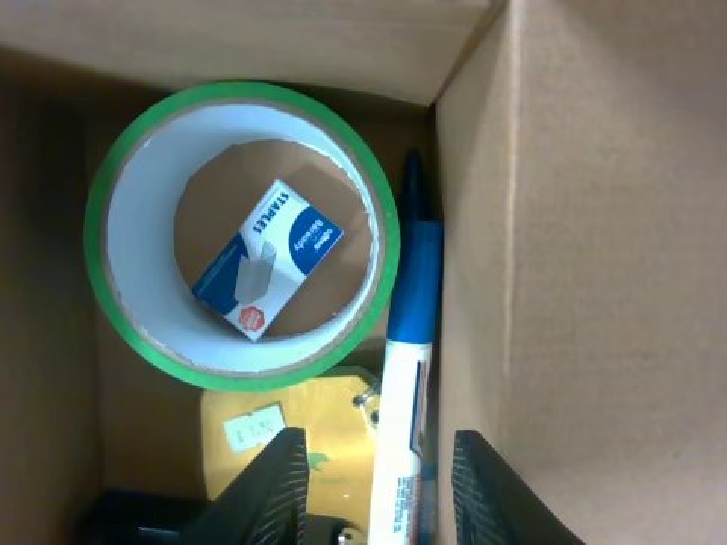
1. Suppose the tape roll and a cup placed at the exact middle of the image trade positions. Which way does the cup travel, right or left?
left
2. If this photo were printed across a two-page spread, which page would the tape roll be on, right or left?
left
